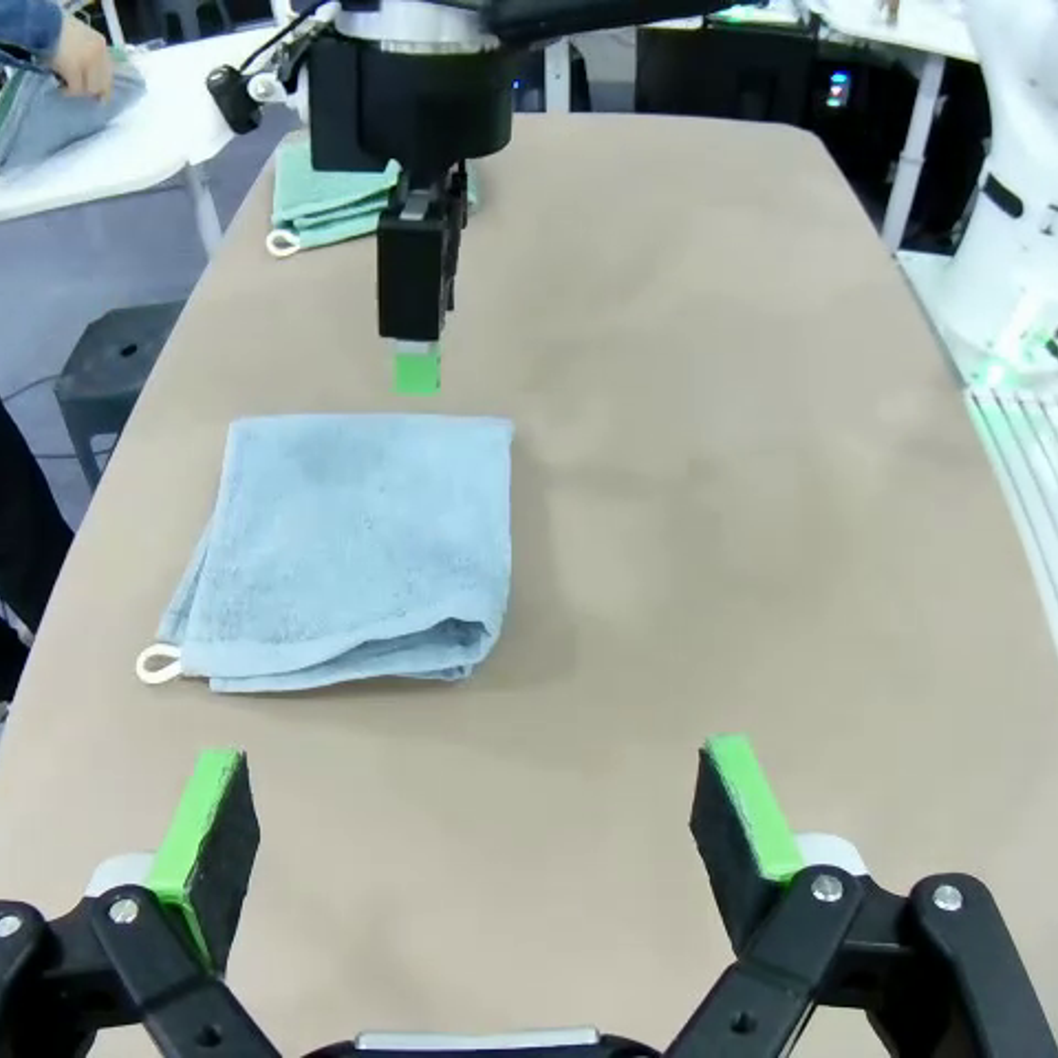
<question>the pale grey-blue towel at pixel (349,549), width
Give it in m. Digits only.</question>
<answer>0.185</answer>
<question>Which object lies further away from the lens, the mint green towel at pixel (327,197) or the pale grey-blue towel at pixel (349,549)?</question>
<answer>mint green towel</answer>
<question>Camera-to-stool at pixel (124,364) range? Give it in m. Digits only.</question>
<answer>1.324</answer>
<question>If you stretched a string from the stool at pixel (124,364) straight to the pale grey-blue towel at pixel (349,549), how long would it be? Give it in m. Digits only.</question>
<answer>1.090</answer>
